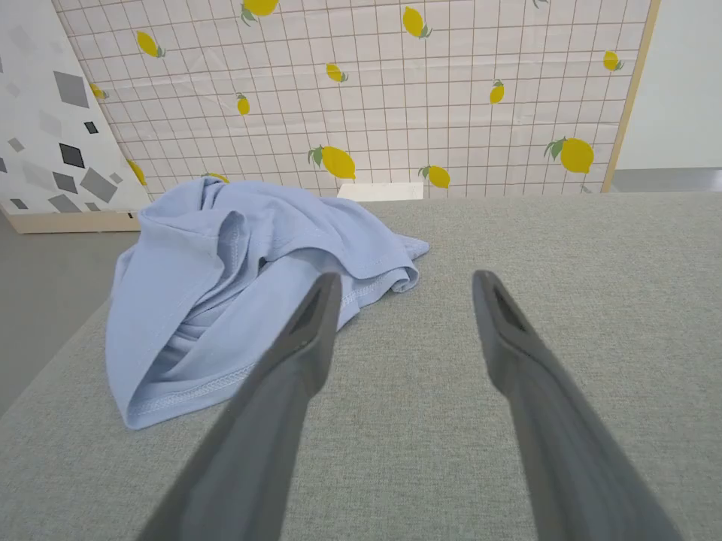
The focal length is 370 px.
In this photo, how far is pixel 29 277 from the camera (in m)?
1.111

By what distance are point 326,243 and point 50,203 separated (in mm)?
1320

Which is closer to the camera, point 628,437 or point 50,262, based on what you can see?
point 628,437

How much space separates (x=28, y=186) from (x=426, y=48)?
4.065 feet

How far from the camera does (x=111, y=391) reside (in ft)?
0.837

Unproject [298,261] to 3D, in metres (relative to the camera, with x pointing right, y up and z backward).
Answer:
(-0.047, 0.008, -0.280)

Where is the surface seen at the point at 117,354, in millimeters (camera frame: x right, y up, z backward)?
(-163, -56, -257)

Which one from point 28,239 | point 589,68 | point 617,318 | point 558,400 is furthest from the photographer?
point 28,239

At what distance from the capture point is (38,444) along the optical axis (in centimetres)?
26.0

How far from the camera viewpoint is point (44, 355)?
0.852m

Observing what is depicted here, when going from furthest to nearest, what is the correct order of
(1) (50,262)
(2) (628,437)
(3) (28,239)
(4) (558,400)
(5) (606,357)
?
(3) (28,239), (1) (50,262), (5) (606,357), (2) (628,437), (4) (558,400)

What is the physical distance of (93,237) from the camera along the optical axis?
123.0 cm

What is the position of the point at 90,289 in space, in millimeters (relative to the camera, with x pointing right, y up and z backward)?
(-719, -50, -1021)

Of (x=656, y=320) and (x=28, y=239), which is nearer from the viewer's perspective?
(x=656, y=320)

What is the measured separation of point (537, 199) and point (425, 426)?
314mm

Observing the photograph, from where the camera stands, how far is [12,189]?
1.169 metres

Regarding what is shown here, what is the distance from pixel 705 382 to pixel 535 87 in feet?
2.421

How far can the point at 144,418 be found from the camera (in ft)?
0.834

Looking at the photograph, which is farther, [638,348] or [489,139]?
[489,139]

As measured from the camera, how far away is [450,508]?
0.184 metres

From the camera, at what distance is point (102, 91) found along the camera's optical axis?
90.7 cm

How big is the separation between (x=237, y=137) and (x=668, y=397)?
0.977 meters

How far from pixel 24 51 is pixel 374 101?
842 mm
